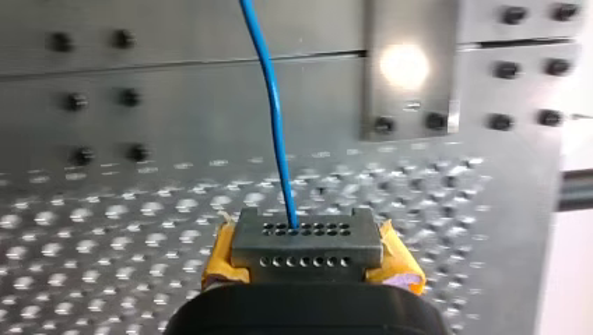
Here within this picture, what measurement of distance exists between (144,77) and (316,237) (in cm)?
15.7

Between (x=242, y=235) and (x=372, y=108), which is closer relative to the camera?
(x=242, y=235)

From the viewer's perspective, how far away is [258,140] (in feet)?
0.794

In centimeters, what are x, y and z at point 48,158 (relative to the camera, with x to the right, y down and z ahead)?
(-13.9, -1.2, 23.5)

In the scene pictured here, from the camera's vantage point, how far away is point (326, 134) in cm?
24.4

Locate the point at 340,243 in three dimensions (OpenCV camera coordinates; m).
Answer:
(0.012, 0.018, 0.116)

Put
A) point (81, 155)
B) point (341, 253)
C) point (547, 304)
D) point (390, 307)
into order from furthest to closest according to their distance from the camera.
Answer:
point (547, 304), point (81, 155), point (341, 253), point (390, 307)

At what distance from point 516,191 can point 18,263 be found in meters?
0.306

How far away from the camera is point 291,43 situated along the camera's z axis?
228 millimetres

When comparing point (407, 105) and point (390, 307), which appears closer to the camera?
point (390, 307)

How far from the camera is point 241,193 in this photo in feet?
0.821

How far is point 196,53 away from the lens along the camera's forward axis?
0.741 feet

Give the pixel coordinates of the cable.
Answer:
[273,126]

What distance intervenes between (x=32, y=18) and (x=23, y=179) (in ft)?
0.285

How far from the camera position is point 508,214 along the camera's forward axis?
0.270 metres

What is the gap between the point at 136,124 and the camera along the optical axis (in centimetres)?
23.4

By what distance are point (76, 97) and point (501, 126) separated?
0.790ft

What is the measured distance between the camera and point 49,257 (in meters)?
0.251
